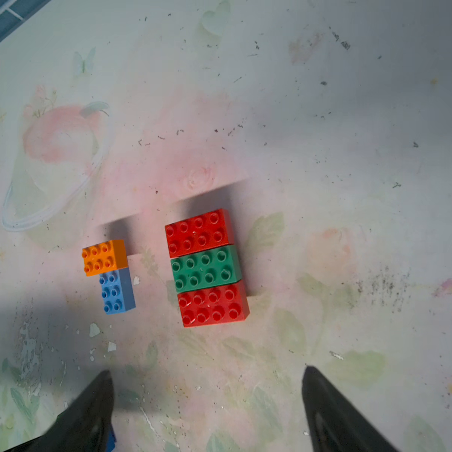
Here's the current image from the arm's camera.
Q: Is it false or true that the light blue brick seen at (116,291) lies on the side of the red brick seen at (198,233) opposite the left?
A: false
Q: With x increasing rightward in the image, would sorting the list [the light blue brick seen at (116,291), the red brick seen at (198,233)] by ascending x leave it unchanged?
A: yes
